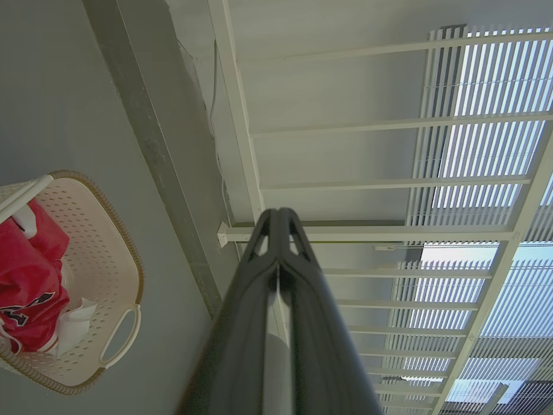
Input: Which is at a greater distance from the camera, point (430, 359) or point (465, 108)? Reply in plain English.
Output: Looks like point (430, 359).
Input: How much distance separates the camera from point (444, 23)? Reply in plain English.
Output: About 31.9 in.
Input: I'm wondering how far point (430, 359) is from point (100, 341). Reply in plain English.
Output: My estimate is 55.3 in.
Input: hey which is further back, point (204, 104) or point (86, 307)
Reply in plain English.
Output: Point (204, 104) lies farther out.
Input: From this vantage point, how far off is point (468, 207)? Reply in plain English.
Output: Depth: 40.5 in.
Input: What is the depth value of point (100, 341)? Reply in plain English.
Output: The camera is 18.6 in from point (100, 341).
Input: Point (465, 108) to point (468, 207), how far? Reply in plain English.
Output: I'd say 13.8 in.
